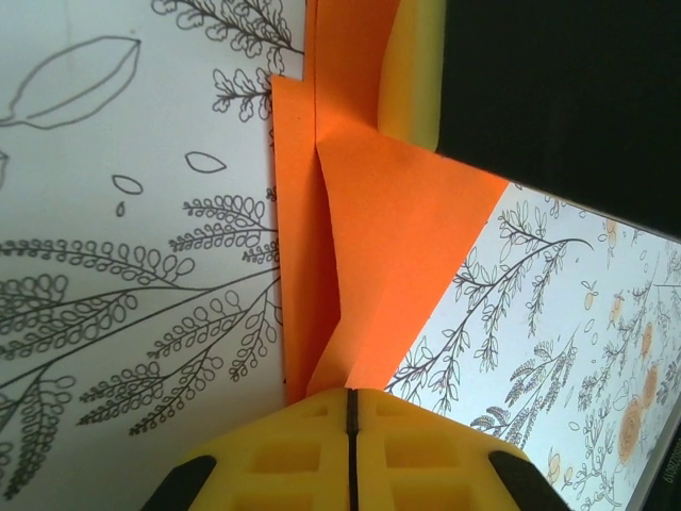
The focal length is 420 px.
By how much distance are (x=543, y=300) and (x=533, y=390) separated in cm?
3.5

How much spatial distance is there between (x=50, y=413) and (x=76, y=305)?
0.02 meters

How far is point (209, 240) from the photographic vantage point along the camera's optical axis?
73 mm

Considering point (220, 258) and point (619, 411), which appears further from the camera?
point (619, 411)

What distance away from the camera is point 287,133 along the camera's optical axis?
3.18 inches

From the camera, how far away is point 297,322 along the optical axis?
8.6 centimetres

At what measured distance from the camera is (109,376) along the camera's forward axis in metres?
0.07

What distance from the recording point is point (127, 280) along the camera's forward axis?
65 millimetres

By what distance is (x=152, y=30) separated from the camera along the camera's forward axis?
6.4 cm

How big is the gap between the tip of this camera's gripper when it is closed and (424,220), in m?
0.05

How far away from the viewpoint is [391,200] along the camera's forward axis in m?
0.10

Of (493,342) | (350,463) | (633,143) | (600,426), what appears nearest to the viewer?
(633,143)

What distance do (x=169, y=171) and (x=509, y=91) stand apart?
5.3 centimetres

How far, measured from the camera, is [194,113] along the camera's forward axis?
0.07 m

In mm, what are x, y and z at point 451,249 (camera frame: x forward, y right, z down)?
(117, 30, -2)

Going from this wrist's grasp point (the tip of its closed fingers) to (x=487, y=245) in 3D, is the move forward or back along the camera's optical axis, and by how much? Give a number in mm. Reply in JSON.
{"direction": "forward", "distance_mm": 37}

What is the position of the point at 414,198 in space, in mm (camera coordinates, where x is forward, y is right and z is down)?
(103, 17, -14)

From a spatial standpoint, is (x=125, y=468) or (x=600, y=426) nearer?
(x=125, y=468)

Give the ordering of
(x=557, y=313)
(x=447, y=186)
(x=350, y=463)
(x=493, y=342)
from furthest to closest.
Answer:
1. (x=557, y=313)
2. (x=493, y=342)
3. (x=447, y=186)
4. (x=350, y=463)

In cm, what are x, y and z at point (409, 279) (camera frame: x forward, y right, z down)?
(10.7, 1.7, 0.6)

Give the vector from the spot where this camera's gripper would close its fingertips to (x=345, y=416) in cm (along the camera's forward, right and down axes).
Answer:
(-1.8, -0.2, -0.5)

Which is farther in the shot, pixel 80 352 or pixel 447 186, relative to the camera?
pixel 447 186

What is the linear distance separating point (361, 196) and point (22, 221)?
61 millimetres

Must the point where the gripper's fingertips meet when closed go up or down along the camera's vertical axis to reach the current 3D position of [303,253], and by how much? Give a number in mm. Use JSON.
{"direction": "up", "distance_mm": 35}

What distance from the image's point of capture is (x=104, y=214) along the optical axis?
0.06 meters

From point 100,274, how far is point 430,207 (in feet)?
0.25

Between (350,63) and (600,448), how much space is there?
0.23 metres
